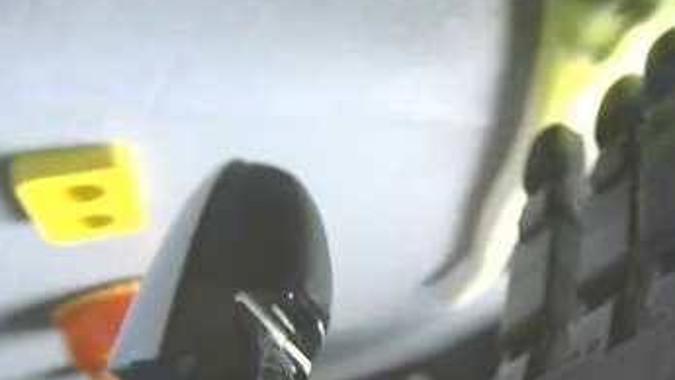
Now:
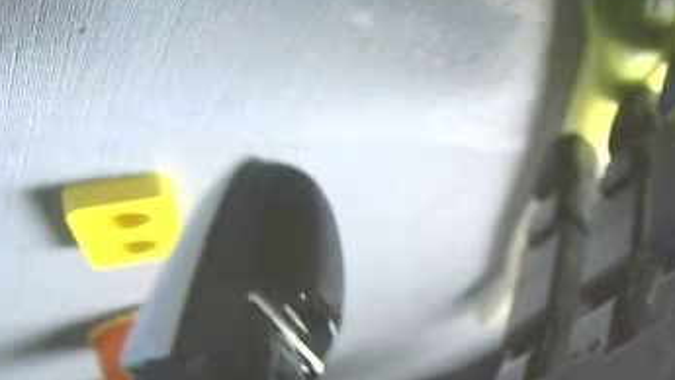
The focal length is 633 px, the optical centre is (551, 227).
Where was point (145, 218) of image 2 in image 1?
[101, 191]
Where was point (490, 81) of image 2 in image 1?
[455, 50]
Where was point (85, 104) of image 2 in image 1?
[29, 69]
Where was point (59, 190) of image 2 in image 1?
[9, 161]
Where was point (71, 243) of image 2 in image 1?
[25, 218]
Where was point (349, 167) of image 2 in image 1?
[313, 140]
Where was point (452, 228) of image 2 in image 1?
[425, 205]
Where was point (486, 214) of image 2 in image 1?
[459, 191]
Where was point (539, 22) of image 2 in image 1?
out of view
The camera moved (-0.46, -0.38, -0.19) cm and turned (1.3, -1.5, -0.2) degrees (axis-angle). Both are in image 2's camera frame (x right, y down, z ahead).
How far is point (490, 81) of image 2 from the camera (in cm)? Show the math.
In image 1: (455, 50)
Lens distortion: small
With the camera's turn undone = (455, 50) rotated by (-1.3, 1.5, 0.2) degrees = (473, 66)
Shift in x = 473 - 490 = -17 px
Pixels from centre = 473 - 551 = -78 px
Depth = (focal length × move right - pixels from centre × move ahead) / shift = (633 × (-0.46) - (-78) × (-0.19)) / (-17) = (-291.18 - 14.82) / (-17) = -306 / (-17) = 18.0 cm
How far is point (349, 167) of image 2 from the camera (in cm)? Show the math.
In image 1: (313, 140)
Lens distortion: small
With the camera's turn undone = (313, 140) rotated by (-1.3, 1.5, 0.2) degrees = (333, 155)
Shift in x = 333 - 349 = -16 px
Pixels from centre = 333 - 551 = -218 px
Depth = (focal length × move right - pixels from centre × move ahead) / shift = (633 × (-0.46) - (-218) × (-0.19)) / (-16) = (-291.18 - 41.42) / (-16) = -332.6 / (-16) = 20.8 cm
